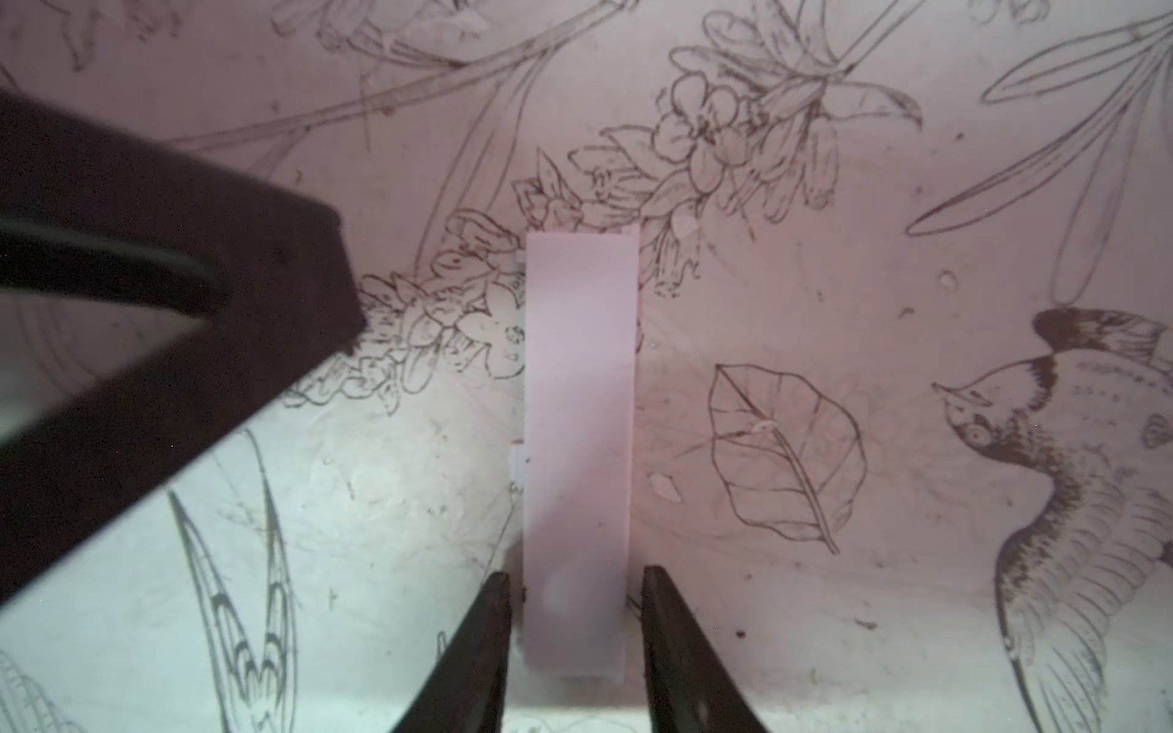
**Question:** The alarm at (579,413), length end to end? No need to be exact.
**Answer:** 9cm.

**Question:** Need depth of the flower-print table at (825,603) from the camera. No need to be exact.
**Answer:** 10cm.

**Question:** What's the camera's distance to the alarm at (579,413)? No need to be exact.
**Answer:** 9cm.

